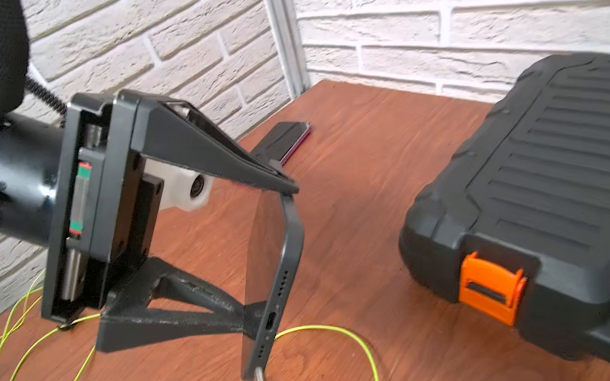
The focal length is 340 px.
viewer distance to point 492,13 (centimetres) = 45.5
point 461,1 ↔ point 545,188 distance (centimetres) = 31.3
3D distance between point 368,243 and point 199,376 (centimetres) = 19.8
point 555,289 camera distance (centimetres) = 20.8
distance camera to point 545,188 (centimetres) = 25.0
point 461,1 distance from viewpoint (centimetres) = 47.2
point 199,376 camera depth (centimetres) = 28.6
